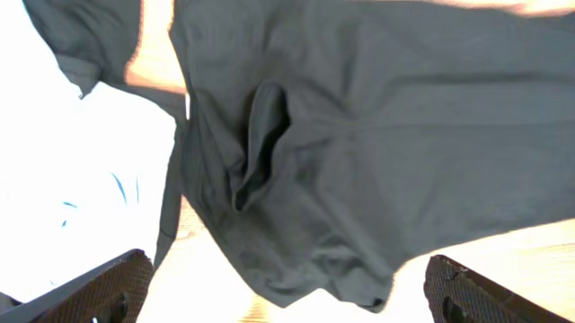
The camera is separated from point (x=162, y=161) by 32.5 cm.
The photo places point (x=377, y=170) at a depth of 34.7 cm.
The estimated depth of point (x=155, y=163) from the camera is 32.3 cm.
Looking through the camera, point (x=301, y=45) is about 31.5 cm away.
